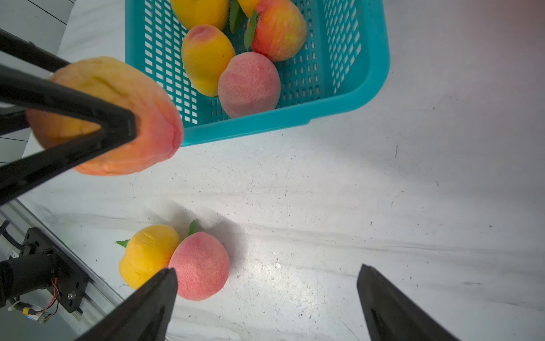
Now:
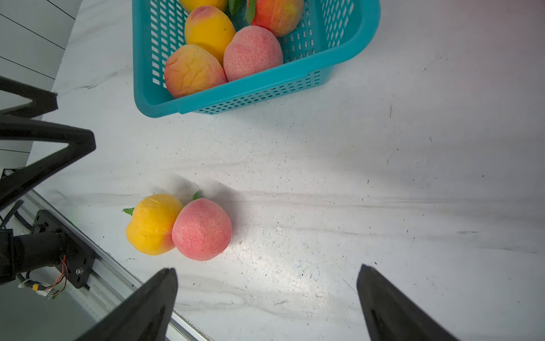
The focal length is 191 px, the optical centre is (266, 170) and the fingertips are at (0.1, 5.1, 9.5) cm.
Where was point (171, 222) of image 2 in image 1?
[167, 258]
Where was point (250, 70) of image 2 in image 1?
[245, 100]
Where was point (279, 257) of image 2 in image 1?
[278, 295]
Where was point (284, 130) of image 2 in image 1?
[285, 162]
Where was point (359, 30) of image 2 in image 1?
[366, 82]
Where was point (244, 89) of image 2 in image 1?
[243, 129]
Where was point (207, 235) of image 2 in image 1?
[204, 277]
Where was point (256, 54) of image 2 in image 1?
[252, 85]
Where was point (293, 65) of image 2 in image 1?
[296, 110]
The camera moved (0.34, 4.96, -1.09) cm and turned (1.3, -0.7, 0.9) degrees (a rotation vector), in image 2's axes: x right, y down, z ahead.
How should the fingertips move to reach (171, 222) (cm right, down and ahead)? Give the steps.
In image 1: (167, 258)
Lens distortion: small
Without the rotation = (167, 258) rotated by (-1.3, 0.7, -0.9) degrees = (170, 264)
Shift in y = 264 - 222 = 42 px
Pixels from centre = 264 - 170 = 94 px
Depth = (focal length × move down - pixels from centre × move ahead) / shift = (191 × 4.96 - 94 × (-1.09)) / 42 = (947.36 - (-102.46)) / 42 = 1049.82 / 42 = 25.0 cm
Right of the camera ≈ -12.4 cm
Down from the camera ≈ 6.3 cm
From the fingertips = (right, down, depth) - fingertips = (-12.4, 6.3, 25.0) - (0.1, 5.1, 9.5) = (-12.5, 1.2, 15.5) cm
Between the fingers? no
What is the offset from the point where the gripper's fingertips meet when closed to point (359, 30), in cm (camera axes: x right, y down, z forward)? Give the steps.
In image 1: (366, 82)
Lens distortion: small
Without the rotation = (366, 82) rotated by (-1.3, 0.7, -0.9) degrees = (367, 85)
Shift in y = 85 - 30 = 55 px
Pixels from centre = 85 - 170 = -85 px
Depth = (focal length × move down - pixels from centre × move ahead) / shift = (191 × 4.96 - (-85) × (-1.09)) / 55 = (947.36 - 92.65) / 55 = 854.71 / 55 = 15.5 cm
Right of the camera ≈ 7.6 cm
Down from the camera ≈ -10.6 cm
From the fingertips = (right, down, depth) - fingertips = (7.6, -10.6, 15.5) - (0.1, 5.1, 9.5) = (7.5, -15.7, 6.0) cm
Between the fingers? no
